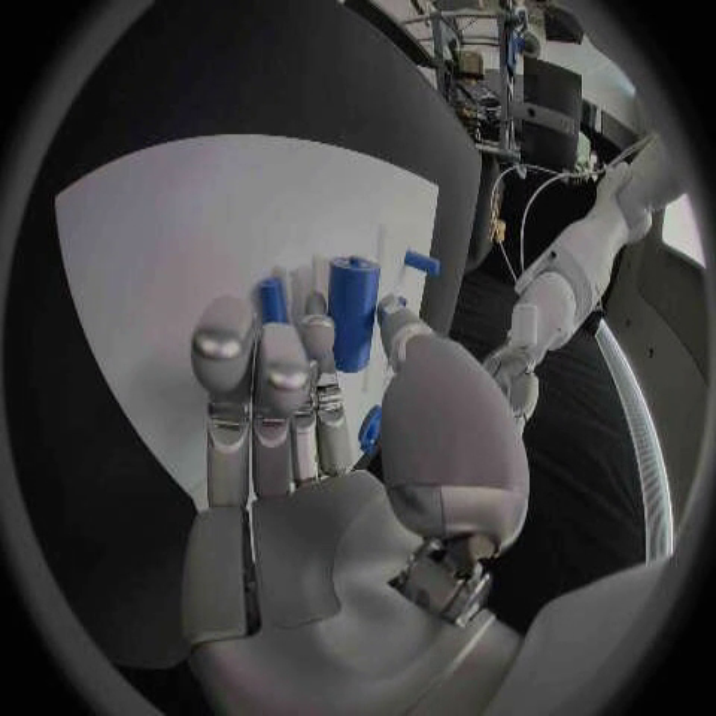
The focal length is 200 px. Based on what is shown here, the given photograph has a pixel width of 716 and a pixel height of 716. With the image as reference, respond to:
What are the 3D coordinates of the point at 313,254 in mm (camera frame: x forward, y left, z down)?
(141, 30, -61)

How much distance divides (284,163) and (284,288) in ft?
0.221

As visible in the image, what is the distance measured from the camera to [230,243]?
0.094 metres

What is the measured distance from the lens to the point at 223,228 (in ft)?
0.287

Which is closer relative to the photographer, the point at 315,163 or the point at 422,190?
the point at 315,163

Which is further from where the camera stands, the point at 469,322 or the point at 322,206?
the point at 469,322

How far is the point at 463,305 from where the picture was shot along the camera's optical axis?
1598mm

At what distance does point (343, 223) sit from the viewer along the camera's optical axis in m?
0.150

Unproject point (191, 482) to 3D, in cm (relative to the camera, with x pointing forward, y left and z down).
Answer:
(11.7, 13.1, 8.1)

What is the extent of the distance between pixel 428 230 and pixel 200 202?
293 mm

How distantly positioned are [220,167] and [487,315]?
1.905 meters

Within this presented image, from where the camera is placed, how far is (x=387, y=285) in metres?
0.226

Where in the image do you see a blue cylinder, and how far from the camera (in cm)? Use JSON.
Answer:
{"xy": [352, 309], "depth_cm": 13.6}

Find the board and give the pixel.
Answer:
(166, 267)

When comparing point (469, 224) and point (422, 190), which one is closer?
point (422, 190)

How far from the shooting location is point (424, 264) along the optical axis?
21.9cm

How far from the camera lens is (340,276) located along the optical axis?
5.12 inches

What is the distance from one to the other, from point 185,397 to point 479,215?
144.4 cm

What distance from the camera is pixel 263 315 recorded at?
12.0 cm
